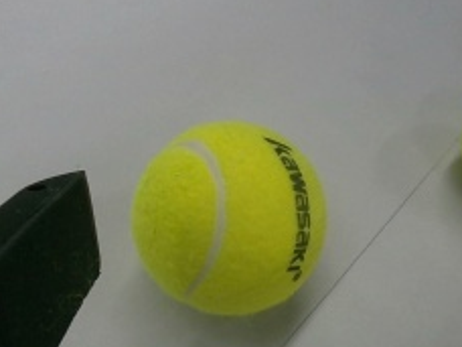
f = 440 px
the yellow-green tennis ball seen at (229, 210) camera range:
12.6 centimeters
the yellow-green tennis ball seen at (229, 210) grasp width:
6.1 centimeters
